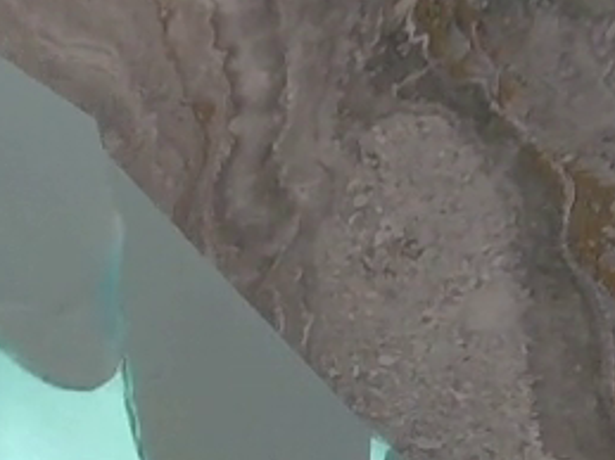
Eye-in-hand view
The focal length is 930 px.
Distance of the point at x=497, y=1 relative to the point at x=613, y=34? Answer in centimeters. 3.4
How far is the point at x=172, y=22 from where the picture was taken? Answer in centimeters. 31.2
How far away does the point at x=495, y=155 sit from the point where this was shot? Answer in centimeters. 24.1
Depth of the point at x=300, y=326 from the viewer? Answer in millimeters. 240
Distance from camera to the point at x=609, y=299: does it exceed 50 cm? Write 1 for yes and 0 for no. 0
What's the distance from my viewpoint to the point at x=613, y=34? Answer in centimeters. 24.4
